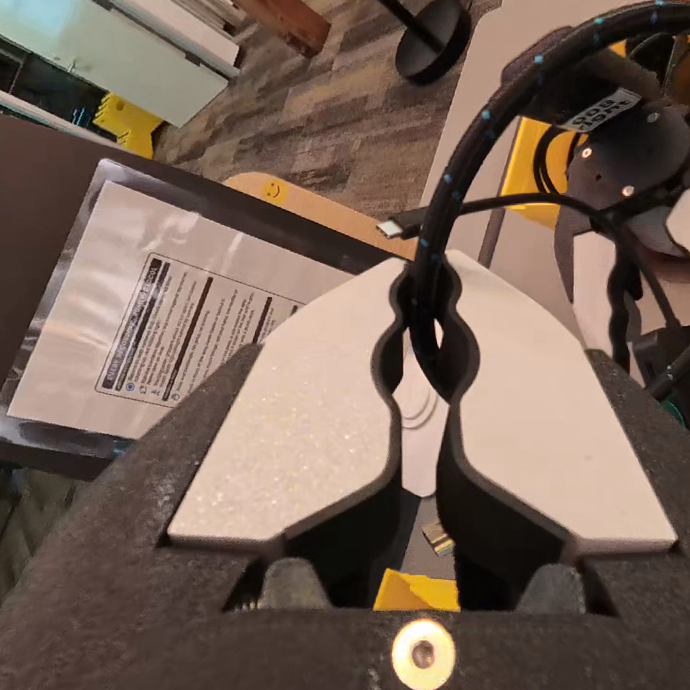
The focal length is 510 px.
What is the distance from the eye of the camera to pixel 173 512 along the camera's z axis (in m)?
0.073

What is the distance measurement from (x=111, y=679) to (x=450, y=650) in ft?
0.105

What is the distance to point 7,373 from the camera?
0.484m

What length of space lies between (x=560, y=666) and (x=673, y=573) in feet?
0.067

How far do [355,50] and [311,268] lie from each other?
2.607 metres

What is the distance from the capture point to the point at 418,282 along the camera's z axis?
0.119 m

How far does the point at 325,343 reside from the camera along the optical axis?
9.8cm

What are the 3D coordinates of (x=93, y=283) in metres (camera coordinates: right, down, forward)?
(-0.205, -0.057, 0.473)

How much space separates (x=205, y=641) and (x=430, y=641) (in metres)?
0.022

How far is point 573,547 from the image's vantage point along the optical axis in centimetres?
6.2

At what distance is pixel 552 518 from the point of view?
0.213 feet

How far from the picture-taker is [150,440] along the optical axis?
0.083 m

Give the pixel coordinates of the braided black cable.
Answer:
[600,28]

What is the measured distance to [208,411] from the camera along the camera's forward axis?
0.087 meters

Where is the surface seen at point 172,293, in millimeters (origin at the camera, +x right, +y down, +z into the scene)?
(-148, -51, 493)
